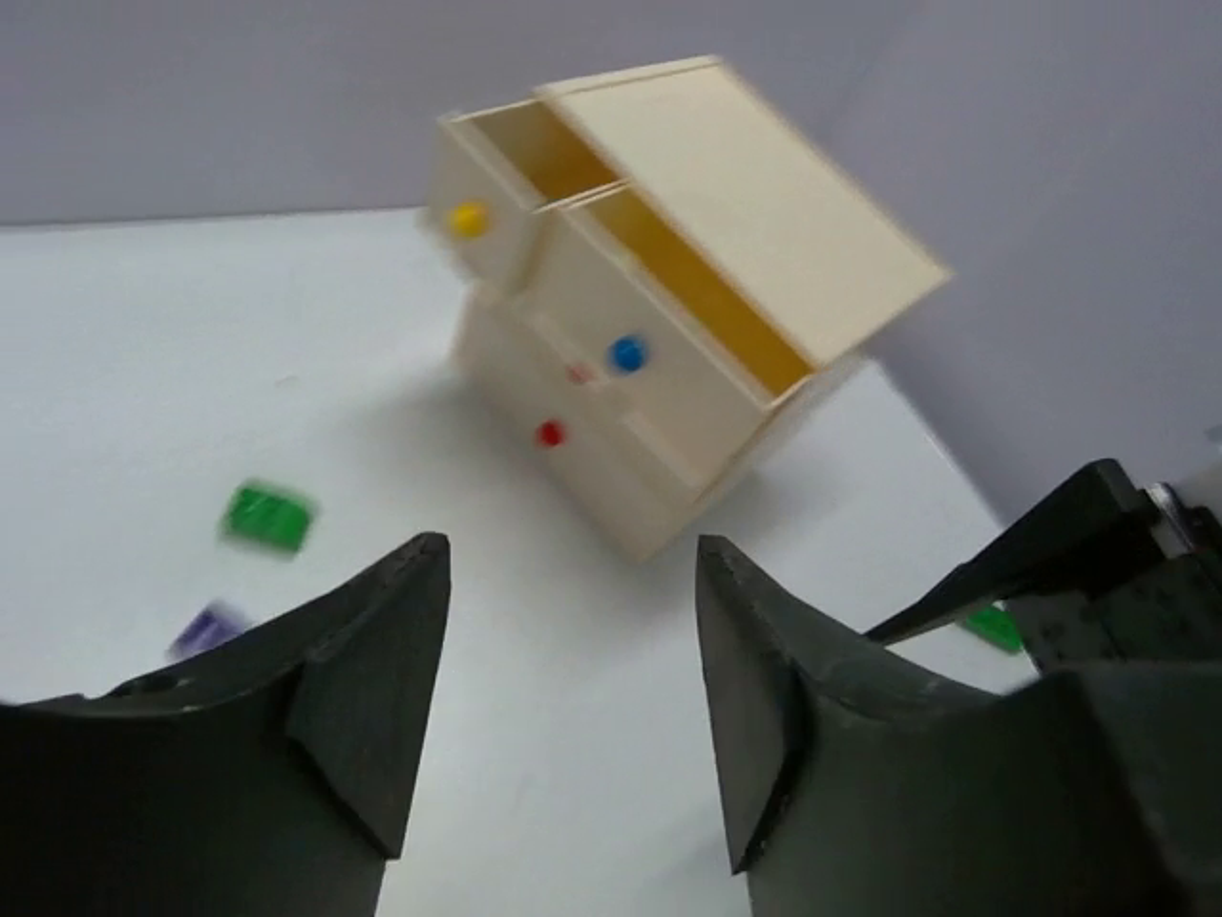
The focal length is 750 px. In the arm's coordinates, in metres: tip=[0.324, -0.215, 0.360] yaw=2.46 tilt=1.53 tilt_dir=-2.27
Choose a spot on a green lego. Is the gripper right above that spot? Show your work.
Green lego: pixel (270, 516)
Going straight down, the gripper lands at: (350, 847)
Offset right in the image ≈ -0.086 m
Offset up in the image ≈ 0.175 m
Image right, in the arm's axes = (cos(yaw), sin(yaw)) = (cos(2.46), sin(2.46)) = (-0.777, 0.630)
Image up, in the arm's axes = (-sin(yaw), cos(yaw)) = (-0.630, -0.777)
Move = offset right · image right + offset up · image up = -0.086 · (-0.777, 0.630) + 0.175 · (-0.630, -0.777) = (-0.043, -0.190) m
New position = tip + move = (0.324, -0.215) + (-0.043, -0.190) = (0.281, -0.405) m
Length of the move = √((-0.043)² + (-0.190)²) = 0.195 m
Lined up (within 0.02 m)? 0.195 ≥ 0.02, so no
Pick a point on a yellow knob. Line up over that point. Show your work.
Yellow knob: pixel (468, 218)
Going straight down, the gripper lands at: (350, 847)
Offset right in the image ≈ -0.018 m (as if seen from straight overhead; perspective puts the point's pixel right of the landing spot)
Offset up in the image ≈ 0.266 m
Image right, in the arm's axes = (cos(yaw), sin(yaw)) = (cos(2.46), sin(2.46)) = (-0.777, 0.630)
Image up, in the arm's axes = (-sin(yaw), cos(yaw)) = (-0.630, -0.777)
Move = offset right · image right + offset up · image up = -0.018 · (-0.777, 0.630) + 0.266 · (-0.630, -0.777) = (-0.154, -0.218) m
New position = tip + move = (0.324, -0.215) + (-0.154, -0.218) = (0.170, -0.433) m
Length of the move = √((-0.154)² + (-0.218)²) = 0.267 m
Lined up before moving (within 0.02 m)? 0.267 ≥ 0.02, so no
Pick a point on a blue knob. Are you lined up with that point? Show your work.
Blue knob: pixel (631, 354)
Going straight down, the gripper lands at: (350, 847)
Offset right in the image ≈ 0.075 m
Offset up in the image ≈ 0.200 m
Image right, in the arm's axes = (cos(yaw), sin(yaw)) = (cos(2.46), sin(2.46)) = (-0.777, 0.630)
Image up, in the arm's axes = (-sin(yaw), cos(yaw)) = (-0.630, -0.777)
Move = offset right · image right + offset up · image up = 0.075 · (-0.777, 0.630) + 0.200 · (-0.630, -0.777) = (-0.184, -0.108) m
New position = tip + move = (0.324, -0.215) + (-0.184, -0.108) = (0.140, -0.323) m
Length of the move = √((-0.184)² + (-0.108)²) = 0.213 m
Lined up (within 0.02 m)? 0.213 ≥ 0.02, so no
